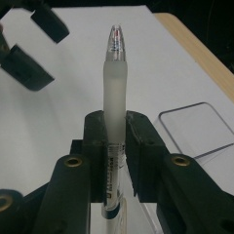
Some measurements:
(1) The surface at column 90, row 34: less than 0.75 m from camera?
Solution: Yes.
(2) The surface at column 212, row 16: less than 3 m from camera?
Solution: Yes.
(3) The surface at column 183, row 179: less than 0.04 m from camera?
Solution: No.
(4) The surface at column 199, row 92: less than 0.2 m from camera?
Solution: No.
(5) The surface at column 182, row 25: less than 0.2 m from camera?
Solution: No.
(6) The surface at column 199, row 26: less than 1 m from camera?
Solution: No.
